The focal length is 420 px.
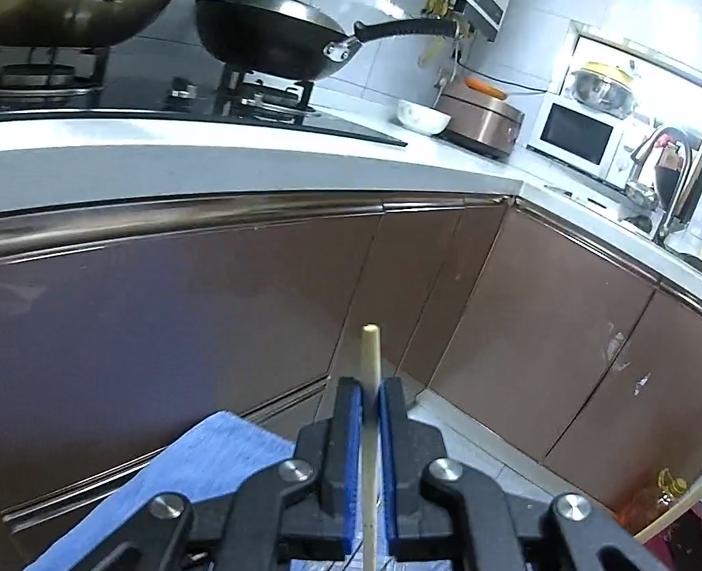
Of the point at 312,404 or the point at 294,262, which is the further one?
the point at 312,404

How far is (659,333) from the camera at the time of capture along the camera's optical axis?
2.693 feet

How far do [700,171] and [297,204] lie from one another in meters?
1.434

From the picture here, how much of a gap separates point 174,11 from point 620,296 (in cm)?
121.3

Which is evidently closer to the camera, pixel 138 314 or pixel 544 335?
pixel 138 314

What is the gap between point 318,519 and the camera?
0.073m

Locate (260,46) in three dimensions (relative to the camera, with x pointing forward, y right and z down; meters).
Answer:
(0.563, -0.147, -0.373)

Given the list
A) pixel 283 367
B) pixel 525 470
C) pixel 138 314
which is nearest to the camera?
pixel 138 314

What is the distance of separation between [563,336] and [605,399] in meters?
0.219

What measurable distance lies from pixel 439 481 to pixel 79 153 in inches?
11.13

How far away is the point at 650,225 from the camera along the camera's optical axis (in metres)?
1.180

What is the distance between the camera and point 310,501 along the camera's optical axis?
0.078 metres

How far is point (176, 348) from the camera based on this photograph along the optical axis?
0.405 metres

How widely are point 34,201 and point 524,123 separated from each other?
1.618 metres

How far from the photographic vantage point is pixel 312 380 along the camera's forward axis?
677 millimetres

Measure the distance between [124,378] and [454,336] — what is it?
99.3 cm

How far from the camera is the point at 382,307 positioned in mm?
734

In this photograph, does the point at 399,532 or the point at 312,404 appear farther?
the point at 312,404

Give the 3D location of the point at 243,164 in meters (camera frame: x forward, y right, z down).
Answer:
(0.344, -0.095, -0.105)

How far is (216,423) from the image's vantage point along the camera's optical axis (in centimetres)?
48.5

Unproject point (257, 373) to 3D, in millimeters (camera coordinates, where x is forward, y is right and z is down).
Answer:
(541, -126, 119)

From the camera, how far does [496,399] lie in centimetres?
115.2

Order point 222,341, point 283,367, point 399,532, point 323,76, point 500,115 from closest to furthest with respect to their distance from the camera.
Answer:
point 399,532, point 222,341, point 283,367, point 323,76, point 500,115
